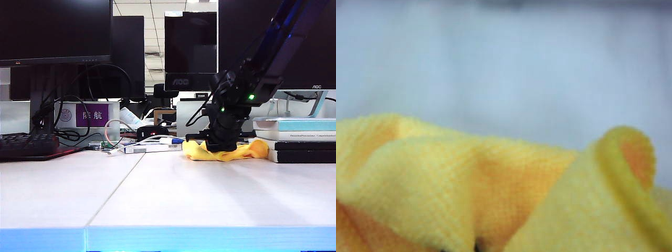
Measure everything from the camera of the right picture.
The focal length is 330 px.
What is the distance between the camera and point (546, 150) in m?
0.105

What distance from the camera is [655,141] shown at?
0.440 ft

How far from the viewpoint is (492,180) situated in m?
0.103

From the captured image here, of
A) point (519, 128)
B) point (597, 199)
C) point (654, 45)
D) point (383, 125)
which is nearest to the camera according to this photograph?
point (597, 199)

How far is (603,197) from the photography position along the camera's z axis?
85 mm

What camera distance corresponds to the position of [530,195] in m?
0.104

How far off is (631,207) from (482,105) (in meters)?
0.074

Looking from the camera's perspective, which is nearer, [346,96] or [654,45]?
[346,96]

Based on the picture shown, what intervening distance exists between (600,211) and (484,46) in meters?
0.096

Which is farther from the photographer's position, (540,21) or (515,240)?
(540,21)

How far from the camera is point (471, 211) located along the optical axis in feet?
0.316

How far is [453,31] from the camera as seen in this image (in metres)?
0.156

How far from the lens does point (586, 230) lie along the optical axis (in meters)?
0.085

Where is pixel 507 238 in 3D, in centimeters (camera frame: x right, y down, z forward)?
(0.1, 3.4, 10.2)

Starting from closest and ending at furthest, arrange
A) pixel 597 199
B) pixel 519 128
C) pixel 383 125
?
pixel 597 199 → pixel 383 125 → pixel 519 128

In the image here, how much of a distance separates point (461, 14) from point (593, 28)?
0.065 m

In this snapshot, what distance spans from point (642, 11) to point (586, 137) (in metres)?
0.081

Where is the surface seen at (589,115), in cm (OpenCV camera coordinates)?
(3.6, -0.4, 13.8)

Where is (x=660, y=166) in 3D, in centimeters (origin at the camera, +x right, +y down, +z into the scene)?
(6.0, 1.5, 12.9)

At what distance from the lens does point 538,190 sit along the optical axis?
0.344 ft

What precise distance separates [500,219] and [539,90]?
6.2cm

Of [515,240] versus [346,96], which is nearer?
[515,240]

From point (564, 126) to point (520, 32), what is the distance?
0.054m
